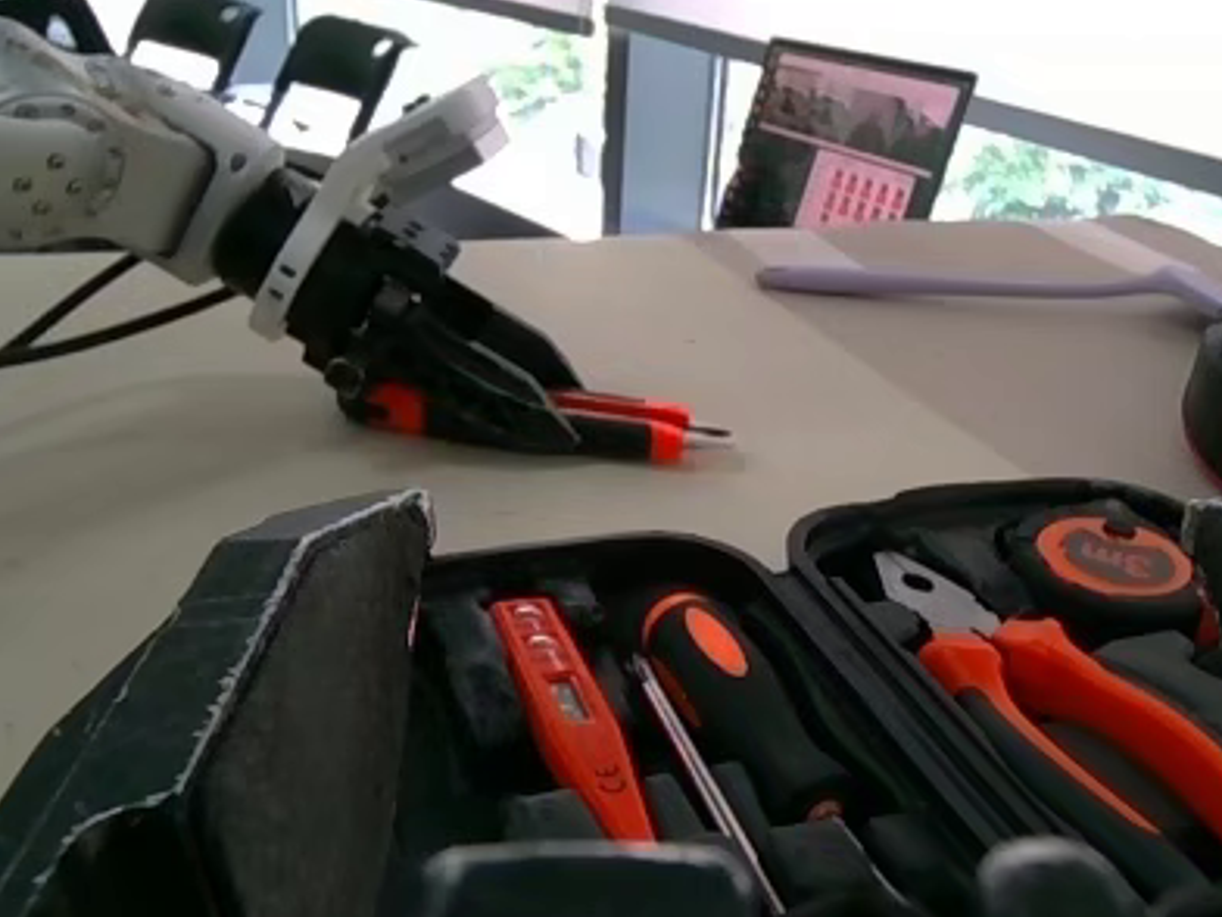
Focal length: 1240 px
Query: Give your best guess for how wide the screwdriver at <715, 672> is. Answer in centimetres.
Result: 2.2 centimetres
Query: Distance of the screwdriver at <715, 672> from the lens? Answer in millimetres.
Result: 293 millimetres from the camera.
